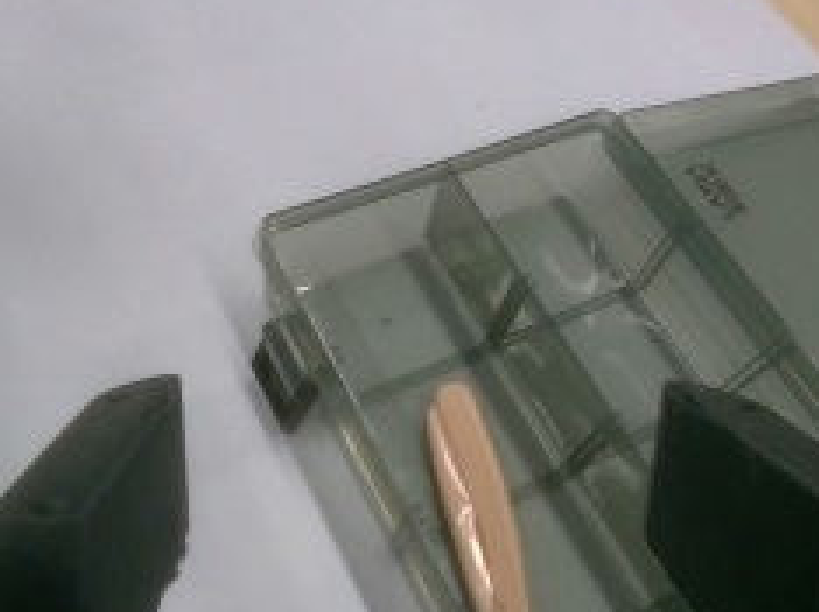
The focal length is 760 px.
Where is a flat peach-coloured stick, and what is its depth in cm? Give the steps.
Location: (481, 519)
Edges: (450, 527), (514, 509)
Span in the image = √((514 − 450)² + (527 − 509)²) = 66 px
Real span ≈ 2.0 cm
Distance from the camera = focal length × real span / span in the image = 760 × 2.0 / 66 = 23.0 cm
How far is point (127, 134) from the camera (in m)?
0.287
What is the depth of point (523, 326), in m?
0.232
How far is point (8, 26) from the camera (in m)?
0.307
